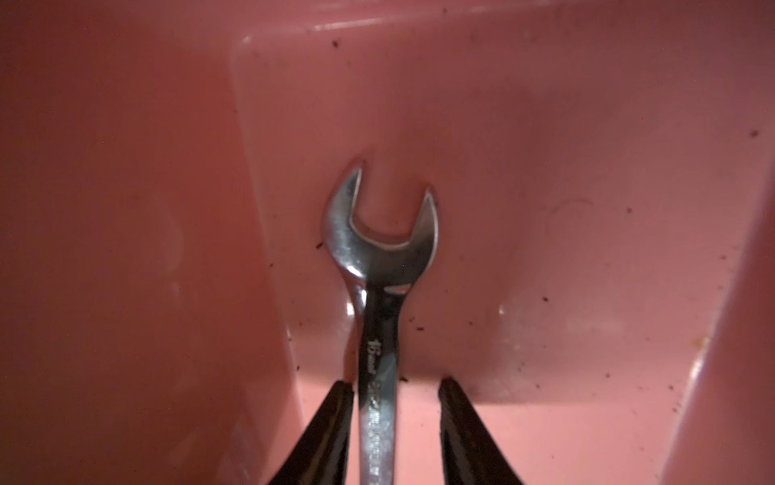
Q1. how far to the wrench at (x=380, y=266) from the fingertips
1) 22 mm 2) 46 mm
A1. 2)

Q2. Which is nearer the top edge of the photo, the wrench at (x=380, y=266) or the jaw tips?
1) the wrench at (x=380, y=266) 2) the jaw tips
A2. 1)

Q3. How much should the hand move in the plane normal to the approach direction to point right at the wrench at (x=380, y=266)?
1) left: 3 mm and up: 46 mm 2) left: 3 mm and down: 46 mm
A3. 1)

